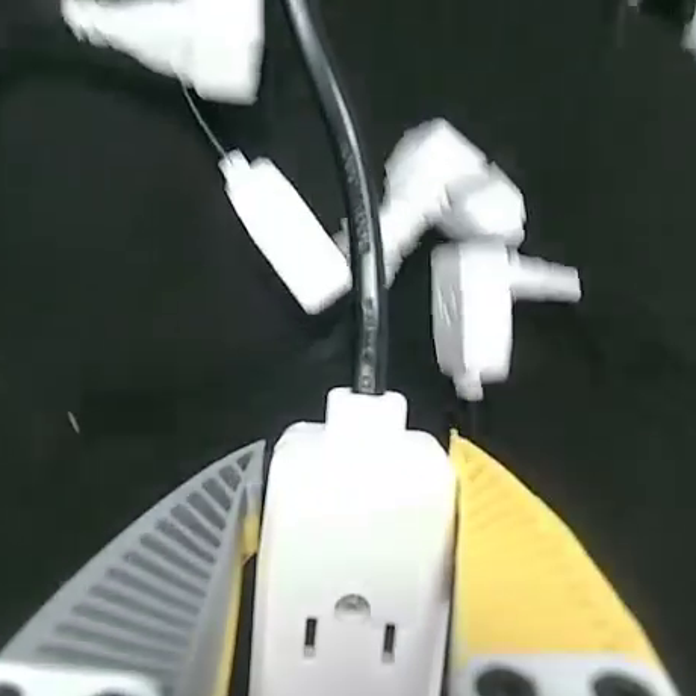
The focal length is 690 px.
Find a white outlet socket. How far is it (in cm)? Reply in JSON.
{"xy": [354, 581], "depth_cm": 10.8}
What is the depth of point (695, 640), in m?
0.337
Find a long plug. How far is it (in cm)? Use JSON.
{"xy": [289, 247], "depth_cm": 24.5}
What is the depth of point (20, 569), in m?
0.234
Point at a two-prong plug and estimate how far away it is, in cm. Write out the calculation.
Position in the image: (475, 310)
Edges: (505, 247), (505, 380)
Size in pixels = 380 − 247 = 133 px
Real size ≈ 5.4 cm
Depth = focal length × real size ÷ size in pixels = 690 × 5.4 ÷ 133 = 28.0 cm
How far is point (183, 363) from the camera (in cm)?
25.2
